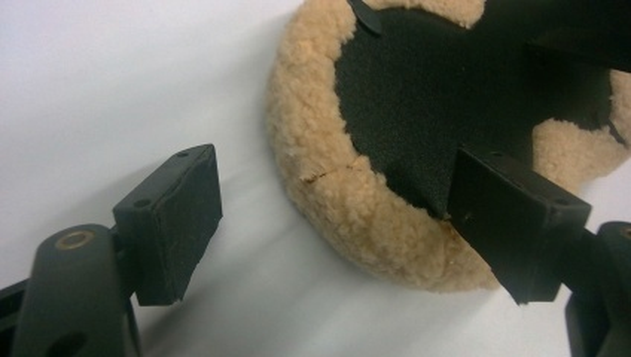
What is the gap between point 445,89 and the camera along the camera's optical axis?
0.406 feet

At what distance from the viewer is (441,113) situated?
0.390ft

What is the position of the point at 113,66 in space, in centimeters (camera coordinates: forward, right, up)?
(10.7, -6.7, 3.7)

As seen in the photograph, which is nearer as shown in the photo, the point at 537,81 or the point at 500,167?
the point at 500,167

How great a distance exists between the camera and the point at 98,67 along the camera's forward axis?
0.345 ft

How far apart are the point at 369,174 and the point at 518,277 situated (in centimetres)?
4.5

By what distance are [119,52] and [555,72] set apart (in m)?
0.186

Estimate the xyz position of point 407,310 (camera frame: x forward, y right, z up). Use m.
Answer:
(0.118, 0.034, -0.049)

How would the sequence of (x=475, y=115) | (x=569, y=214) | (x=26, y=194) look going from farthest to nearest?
(x=475, y=115) → (x=26, y=194) → (x=569, y=214)

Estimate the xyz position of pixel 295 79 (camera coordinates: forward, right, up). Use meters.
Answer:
(0.099, -0.006, 0.030)

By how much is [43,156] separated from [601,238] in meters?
0.139

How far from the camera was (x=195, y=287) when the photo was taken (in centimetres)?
9.6

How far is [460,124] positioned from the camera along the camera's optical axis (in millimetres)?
117

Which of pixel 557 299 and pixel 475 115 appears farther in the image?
pixel 557 299

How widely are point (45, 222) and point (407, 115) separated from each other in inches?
4.49

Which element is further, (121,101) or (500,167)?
(121,101)

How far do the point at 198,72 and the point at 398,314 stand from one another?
4.50 inches

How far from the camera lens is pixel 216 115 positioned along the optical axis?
0.115 metres

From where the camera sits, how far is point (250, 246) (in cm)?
10.5

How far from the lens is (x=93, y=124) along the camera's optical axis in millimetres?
100

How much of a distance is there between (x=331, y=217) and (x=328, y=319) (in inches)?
1.45

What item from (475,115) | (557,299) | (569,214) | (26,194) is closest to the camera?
(569,214)

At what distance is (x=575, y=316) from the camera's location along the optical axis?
0.062 meters
